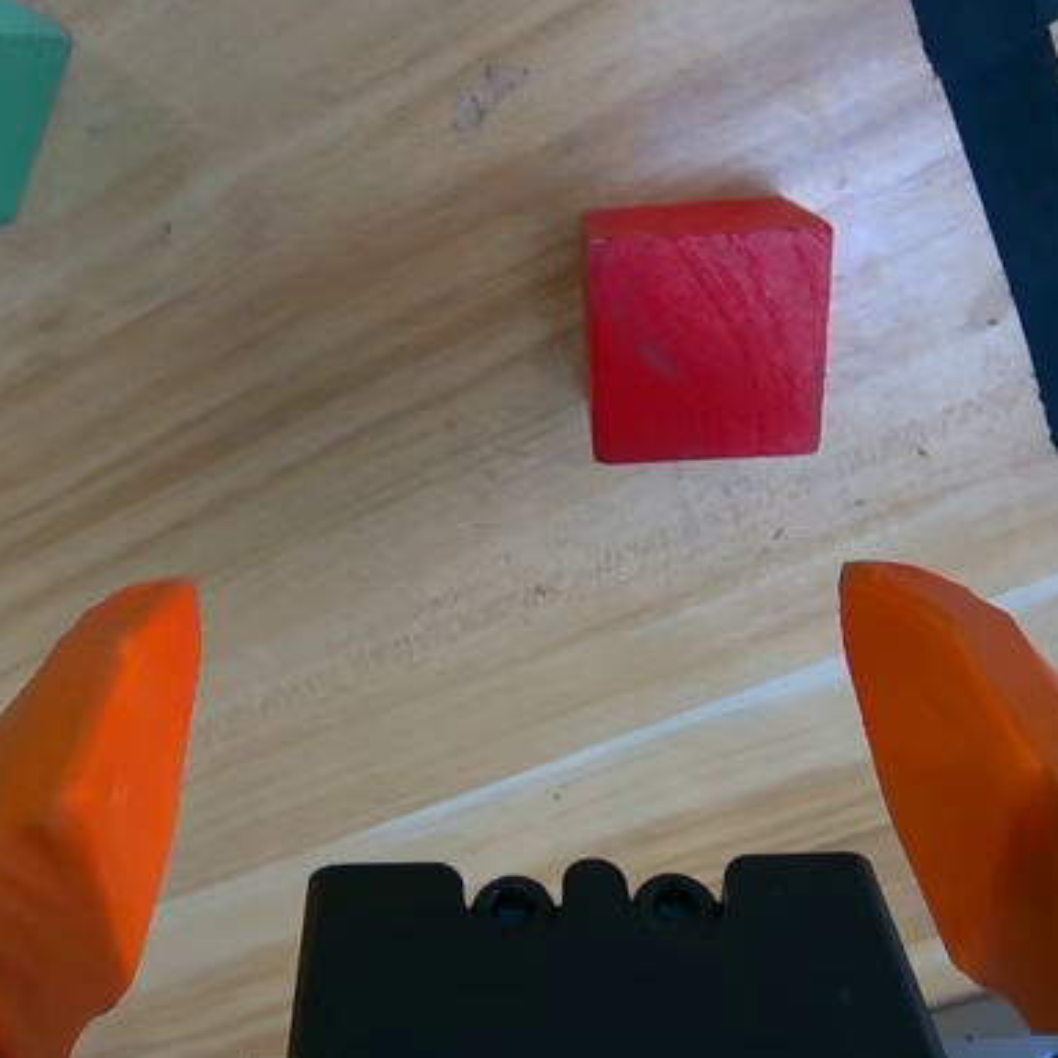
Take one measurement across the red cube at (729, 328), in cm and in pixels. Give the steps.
Actual size ≈ 4.1 cm
Endpoints: (584, 335), (827, 324)
Apparent size = sqrt((827 - 584)^2 + (335 - 324)^2) = 243 px
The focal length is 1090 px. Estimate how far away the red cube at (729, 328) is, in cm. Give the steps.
Depth = focal length * actual size / apparent size = 1090 * 4.1 / 243 = 18.4 cm
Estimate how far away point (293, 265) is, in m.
0.23
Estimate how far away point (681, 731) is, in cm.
26.5
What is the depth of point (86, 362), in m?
0.24
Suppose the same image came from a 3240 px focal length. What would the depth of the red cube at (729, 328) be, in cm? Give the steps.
Depth = focal length * actual size / apparent size = 3240 * 4.1 / 243 = 54.7 cm
